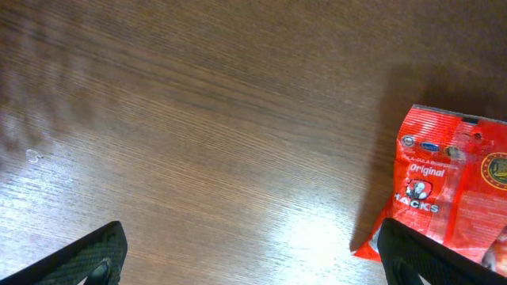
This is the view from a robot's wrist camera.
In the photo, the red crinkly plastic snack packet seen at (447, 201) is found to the right of the gripper.
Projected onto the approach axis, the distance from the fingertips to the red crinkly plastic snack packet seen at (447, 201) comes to 8.5 cm.
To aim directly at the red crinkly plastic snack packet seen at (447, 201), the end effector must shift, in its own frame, down.
